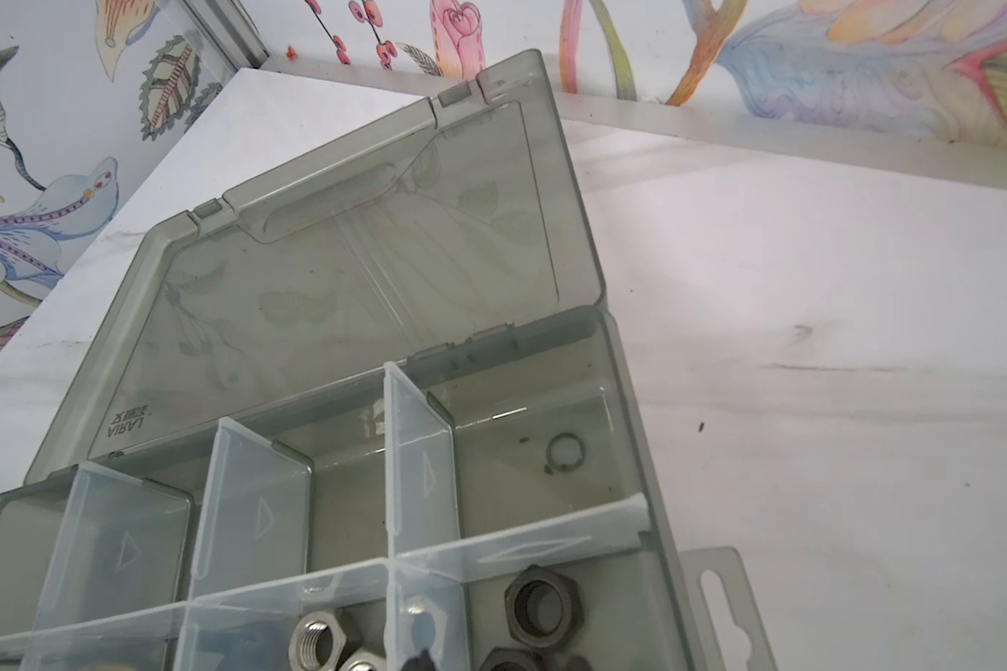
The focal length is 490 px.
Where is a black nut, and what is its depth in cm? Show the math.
Position in the image: (538, 632)
Edge pixels: (506, 591), (578, 627)
Apparent span = sqrt((578 - 506)^2 + (627 - 591)^2) = 80 px
Actual span ≈ 2.6 cm
Distance from the camera = focal length * actual span / apparent span = 490 * 2.6 / 80 = 15.9 cm
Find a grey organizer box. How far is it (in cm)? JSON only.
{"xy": [350, 351], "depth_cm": 25.2}
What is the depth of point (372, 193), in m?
0.299
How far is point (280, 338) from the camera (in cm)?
27.6
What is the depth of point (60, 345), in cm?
36.3
